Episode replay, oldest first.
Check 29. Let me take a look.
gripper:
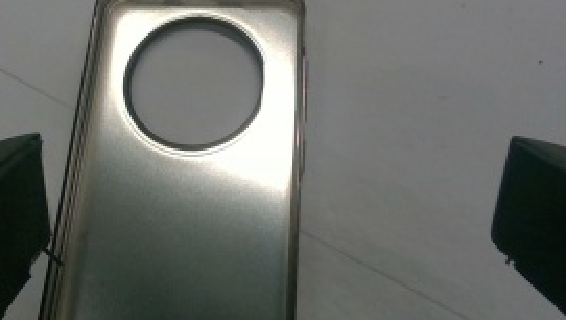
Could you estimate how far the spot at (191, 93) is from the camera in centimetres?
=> about 16.9 centimetres
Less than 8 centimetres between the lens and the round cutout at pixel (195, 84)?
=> no
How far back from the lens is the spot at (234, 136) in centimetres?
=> about 16.4 centimetres
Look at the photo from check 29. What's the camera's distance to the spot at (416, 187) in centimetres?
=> about 16.4 centimetres
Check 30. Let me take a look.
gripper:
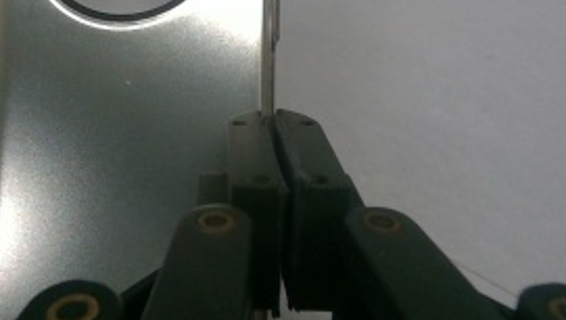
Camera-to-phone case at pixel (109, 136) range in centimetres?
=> about 10.7 centimetres
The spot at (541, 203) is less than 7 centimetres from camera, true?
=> no
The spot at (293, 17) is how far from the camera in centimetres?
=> about 16.3 centimetres
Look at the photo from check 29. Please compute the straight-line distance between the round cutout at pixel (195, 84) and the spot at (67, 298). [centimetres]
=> about 8.7 centimetres
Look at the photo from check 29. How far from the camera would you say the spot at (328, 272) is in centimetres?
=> about 15.6 centimetres
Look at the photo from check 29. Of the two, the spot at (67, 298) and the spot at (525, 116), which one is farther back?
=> the spot at (525, 116)
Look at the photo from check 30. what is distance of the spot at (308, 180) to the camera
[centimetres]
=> about 7.9 centimetres
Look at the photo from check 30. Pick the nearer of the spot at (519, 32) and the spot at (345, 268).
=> the spot at (345, 268)
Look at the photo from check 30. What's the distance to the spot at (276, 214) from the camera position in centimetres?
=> about 8.0 centimetres
